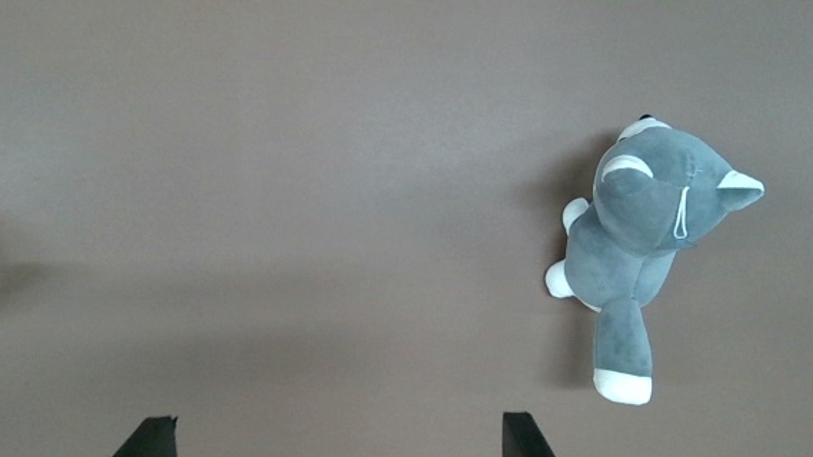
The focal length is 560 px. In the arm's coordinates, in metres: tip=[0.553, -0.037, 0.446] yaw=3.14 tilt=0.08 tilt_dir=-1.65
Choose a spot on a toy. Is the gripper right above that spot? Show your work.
Toy: pixel (663, 190)
Where the gripper would land: (360, 262)
Error right in the picture ≈ 0.262 m
Error up in the picture ≈ 0.072 m
Picture right, in the arm's axes = (cos(yaw), sin(yaw)) = (cos(3.14), sin(3.14)) = (-1.000, 0.002)
Picture up, in the arm's axes = (-sin(yaw), cos(yaw)) = (-0.002, -1.000)
Move = error right · picture right + error up · picture up = 0.262 · (-1.000, 0.002) + 0.072 · (-0.002, -1.000) = (-0.262, -0.071) m
New position = tip + move = (0.553, -0.037) + (-0.262, -0.071) = (0.291, -0.108) m
Length of the move = √((-0.262)² + (-0.071)²) = 0.271 m
Lined up (within 0.02 m)? 0.271 ≥ 0.02, so no
